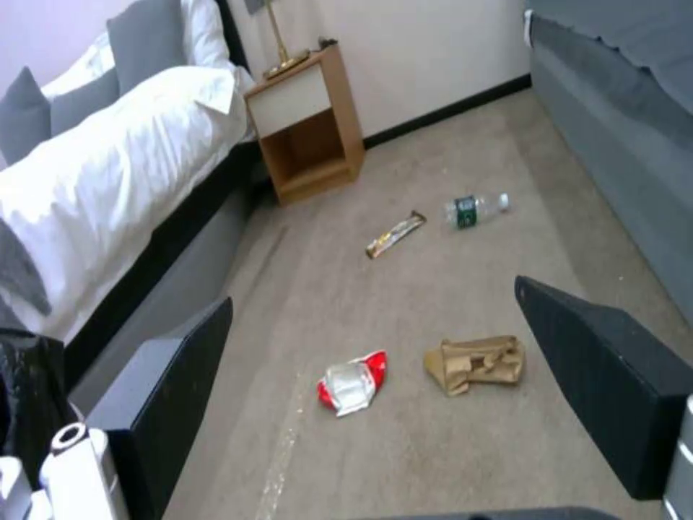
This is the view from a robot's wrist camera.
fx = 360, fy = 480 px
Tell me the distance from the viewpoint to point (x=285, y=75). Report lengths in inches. Approx. 58.7 inches.
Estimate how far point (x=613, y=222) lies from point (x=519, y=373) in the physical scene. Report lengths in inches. Approx. 16.4 inches.
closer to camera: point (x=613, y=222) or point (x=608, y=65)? Point (x=608, y=65).
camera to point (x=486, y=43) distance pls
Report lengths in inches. Approx. 62.8 inches.
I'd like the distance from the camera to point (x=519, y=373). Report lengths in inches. Approx. 24.7 inches.
